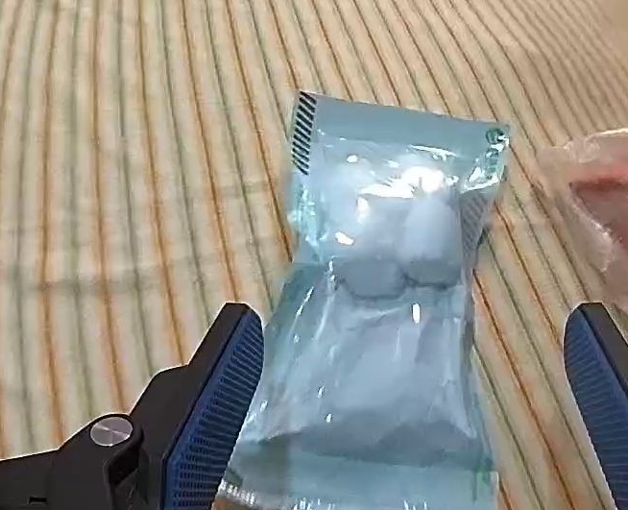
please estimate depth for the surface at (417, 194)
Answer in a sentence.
From the lens, the surface at (417, 194) is about 0.170 meters away.
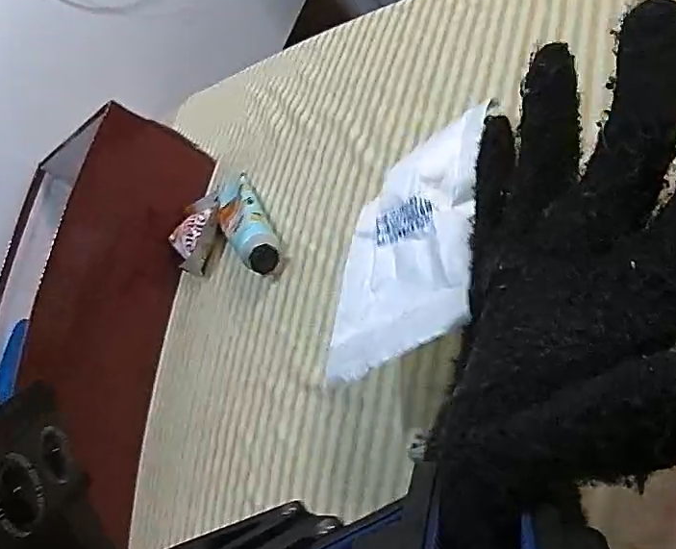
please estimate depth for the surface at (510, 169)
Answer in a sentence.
From the lens, the surface at (510, 169) is about 0.136 meters away.
